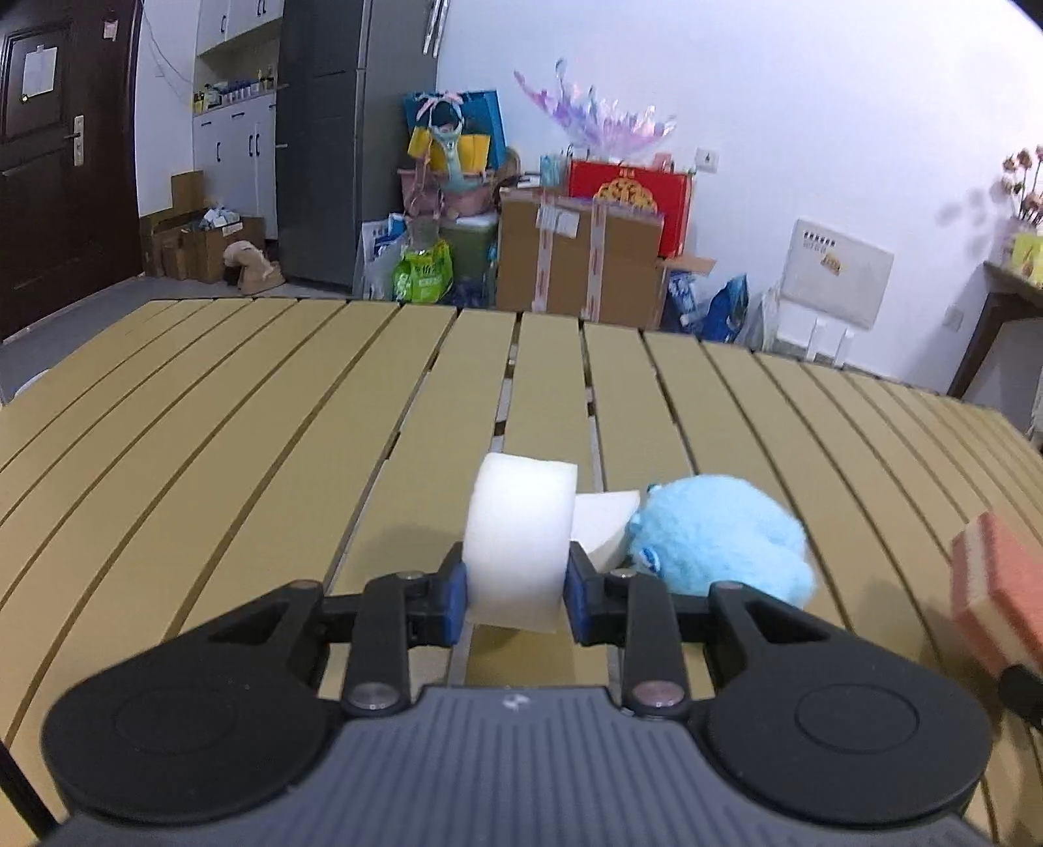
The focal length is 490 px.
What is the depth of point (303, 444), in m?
0.273
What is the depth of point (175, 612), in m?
0.162
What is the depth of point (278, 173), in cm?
181.9
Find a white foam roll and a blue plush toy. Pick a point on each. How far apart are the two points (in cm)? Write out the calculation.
White foam roll: at (523, 501), depth ≈ 13.4 cm
Blue plush toy: at (701, 530), depth ≈ 18.5 cm
Gap in the image plane ≈ 7.5 cm
Depth gap = 18.5 − 13.4 = 5.1 cm
Straight-line distance = √(gap in the image plane² + depth gap²) = √(7.5² + 5.1²) = 9.1 cm
